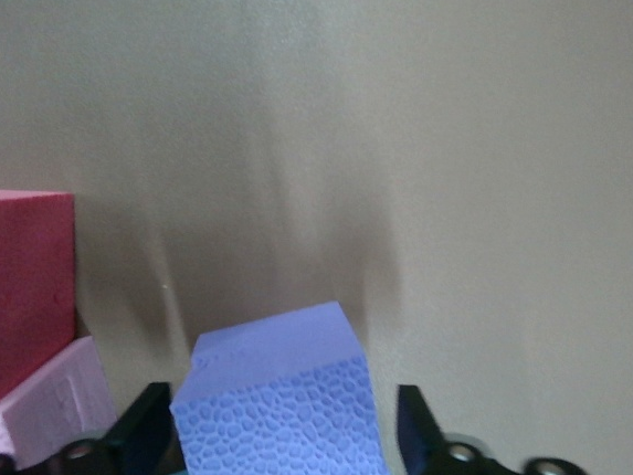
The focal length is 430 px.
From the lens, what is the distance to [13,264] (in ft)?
0.418

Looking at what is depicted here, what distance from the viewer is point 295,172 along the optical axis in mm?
173

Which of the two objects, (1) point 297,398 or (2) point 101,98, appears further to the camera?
(2) point 101,98

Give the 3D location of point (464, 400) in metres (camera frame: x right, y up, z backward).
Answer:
(0.067, -0.074, -0.192)

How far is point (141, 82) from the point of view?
164 millimetres

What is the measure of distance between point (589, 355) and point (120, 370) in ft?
0.686

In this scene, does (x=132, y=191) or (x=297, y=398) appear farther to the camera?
(x=132, y=191)

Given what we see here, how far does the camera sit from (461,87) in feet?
0.579

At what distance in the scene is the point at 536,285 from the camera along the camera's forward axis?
0.622 ft

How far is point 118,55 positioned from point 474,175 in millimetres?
149

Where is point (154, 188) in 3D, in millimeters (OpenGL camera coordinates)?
(-64, 19, -169)

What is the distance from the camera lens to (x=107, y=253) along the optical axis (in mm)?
170

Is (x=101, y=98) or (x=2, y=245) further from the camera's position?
(x=101, y=98)

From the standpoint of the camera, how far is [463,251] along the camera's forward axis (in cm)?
18.4

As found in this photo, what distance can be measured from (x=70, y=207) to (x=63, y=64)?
53mm

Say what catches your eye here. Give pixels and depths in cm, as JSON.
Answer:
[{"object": "purple block", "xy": [280, 424], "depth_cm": 12.1}, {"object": "red block", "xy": [9, 296], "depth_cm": 12.6}]

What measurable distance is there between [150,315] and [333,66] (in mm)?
124

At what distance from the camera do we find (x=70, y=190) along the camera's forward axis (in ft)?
0.545
